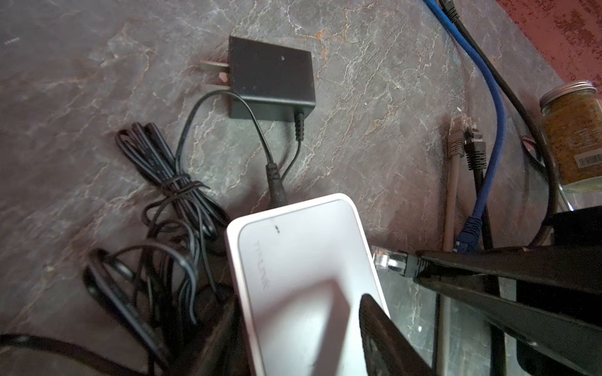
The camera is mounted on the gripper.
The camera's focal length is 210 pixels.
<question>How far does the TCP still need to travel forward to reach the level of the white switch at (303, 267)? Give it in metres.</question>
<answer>around 0.011 m</answer>
